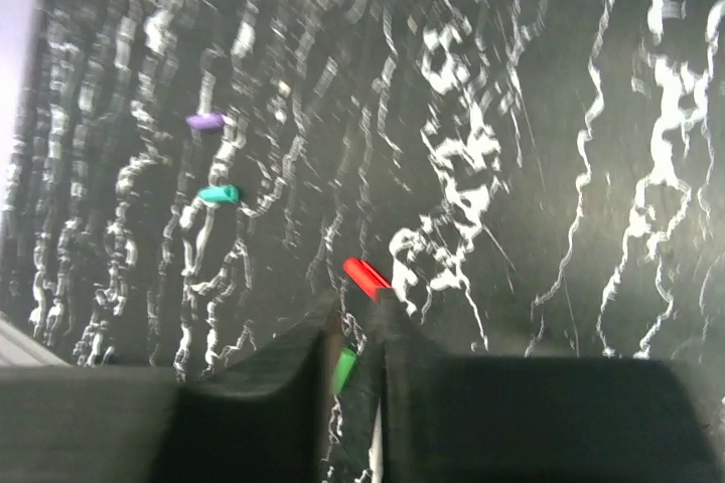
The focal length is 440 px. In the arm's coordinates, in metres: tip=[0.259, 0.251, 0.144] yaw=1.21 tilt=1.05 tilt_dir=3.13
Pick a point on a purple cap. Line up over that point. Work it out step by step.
Purple cap: at (208, 121)
Where the gripper would land: (472, 289)
Offset right in the picture ≈ -0.222 m
Offset up in the picture ≈ 0.142 m
Picture right, in the arm's axes = (cos(yaw), sin(yaw)) = (cos(1.21), sin(1.21)) = (0.353, 0.936)
Picture up, in the arm's axes = (-sin(yaw), cos(yaw)) = (-0.936, 0.353)
Move = offset right × picture right + offset up × picture up = -0.222 × (0.353, 0.936) + 0.142 × (-0.936, 0.353) = (-0.211, -0.158) m
Goal = tip + move = (0.259, 0.251) + (-0.211, -0.158) = (0.048, 0.093) m
Distance to move = √((-0.211)² + (-0.158)²) = 0.264 m
Already lined up (within 0.02 m)? 0.264 ≥ 0.02, so no
